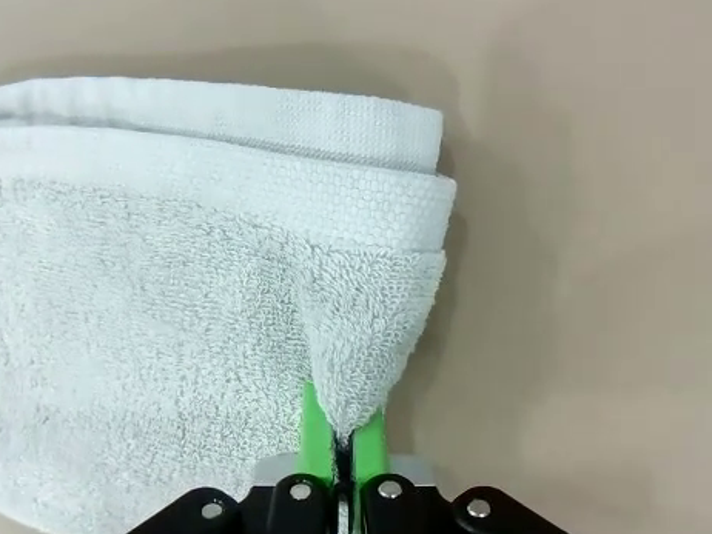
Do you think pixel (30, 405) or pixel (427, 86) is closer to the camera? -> Pixel (427, 86)
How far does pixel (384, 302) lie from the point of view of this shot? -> Around 5.0 inches
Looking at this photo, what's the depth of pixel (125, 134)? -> Around 5.5 inches
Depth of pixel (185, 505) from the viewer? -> Around 3.9 inches
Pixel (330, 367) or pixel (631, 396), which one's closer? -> Pixel (330, 367)
